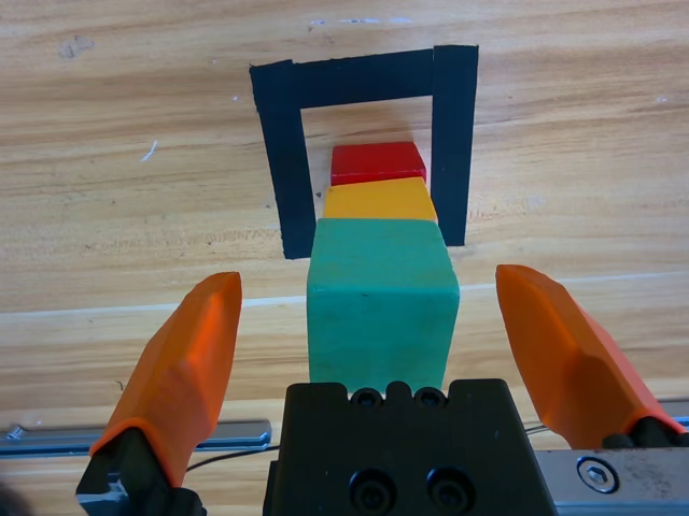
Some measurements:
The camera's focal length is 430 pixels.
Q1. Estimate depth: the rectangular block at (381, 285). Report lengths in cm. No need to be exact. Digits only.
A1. 11

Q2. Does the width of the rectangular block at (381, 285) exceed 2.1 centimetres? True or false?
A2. True.

